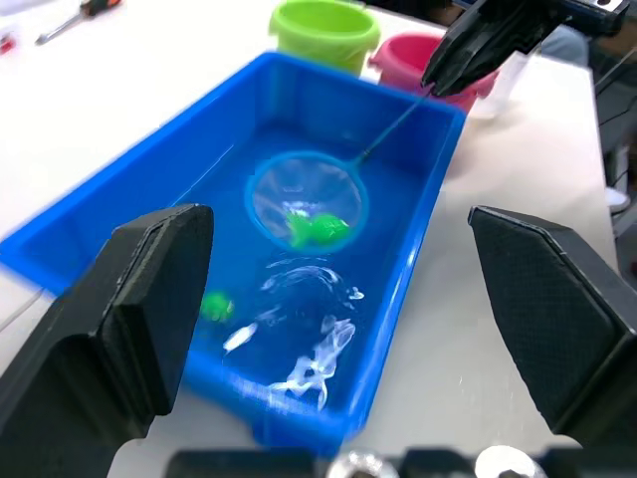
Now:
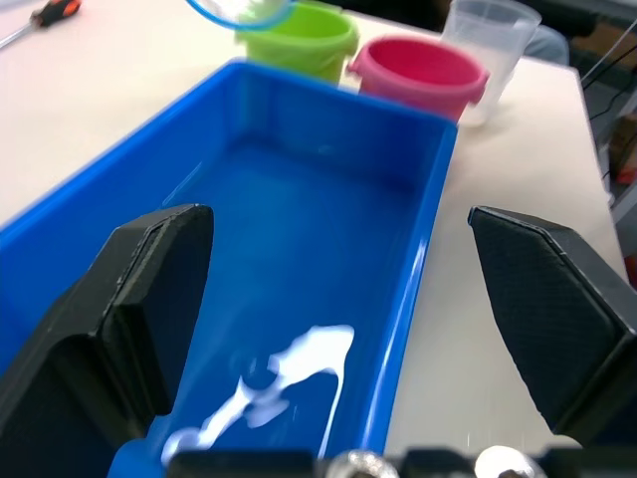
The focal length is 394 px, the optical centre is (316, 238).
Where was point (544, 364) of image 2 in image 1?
on the gripper
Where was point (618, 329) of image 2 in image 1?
on the gripper
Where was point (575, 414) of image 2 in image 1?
on the gripper
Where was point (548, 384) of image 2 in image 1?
on the gripper
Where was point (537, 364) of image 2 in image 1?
on the gripper
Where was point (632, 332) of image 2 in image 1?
on the gripper
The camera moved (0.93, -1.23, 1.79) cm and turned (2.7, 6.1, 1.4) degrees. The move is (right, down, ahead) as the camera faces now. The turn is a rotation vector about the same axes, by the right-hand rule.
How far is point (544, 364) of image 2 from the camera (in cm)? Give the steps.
Match in image 1: it moves with the camera, so can't triangulate
Estimated depth ≈ 7.0 cm
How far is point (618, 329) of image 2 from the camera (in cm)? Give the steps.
Match in image 1: it moves with the camera, so can't triangulate
Estimated depth ≈ 5.6 cm
